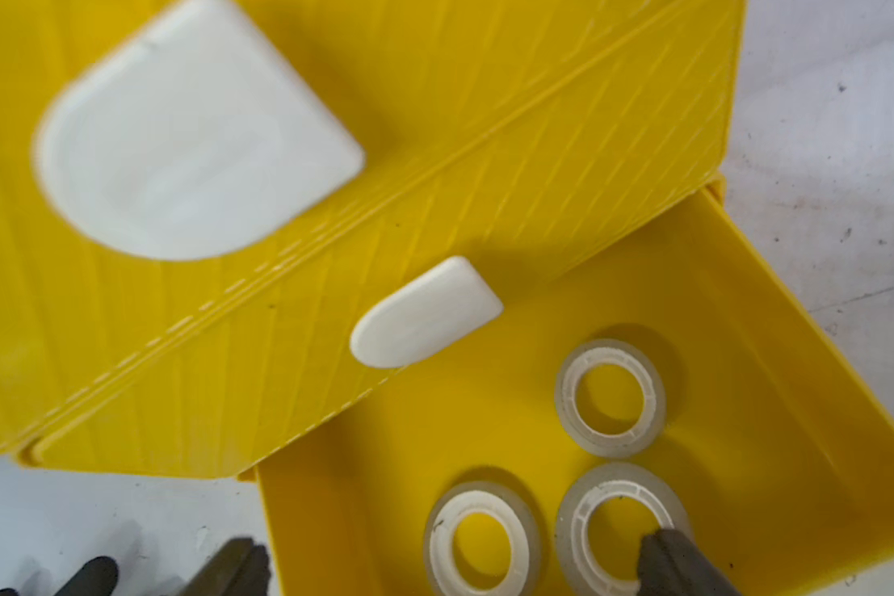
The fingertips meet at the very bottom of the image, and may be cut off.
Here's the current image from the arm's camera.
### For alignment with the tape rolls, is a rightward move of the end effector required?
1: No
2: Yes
2: Yes

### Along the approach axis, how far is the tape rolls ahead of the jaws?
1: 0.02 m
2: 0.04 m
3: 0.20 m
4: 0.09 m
4: 0.09 m

